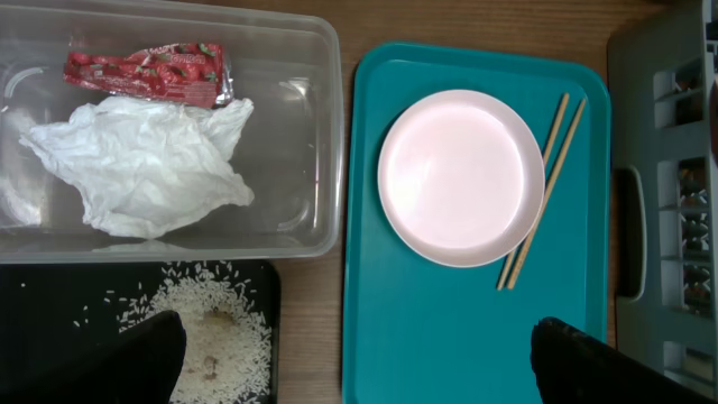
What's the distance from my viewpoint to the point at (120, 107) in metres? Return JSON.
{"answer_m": 0.317}
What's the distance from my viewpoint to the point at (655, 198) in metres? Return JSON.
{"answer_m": 0.390}
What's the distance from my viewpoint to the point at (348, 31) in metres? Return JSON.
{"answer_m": 0.393}
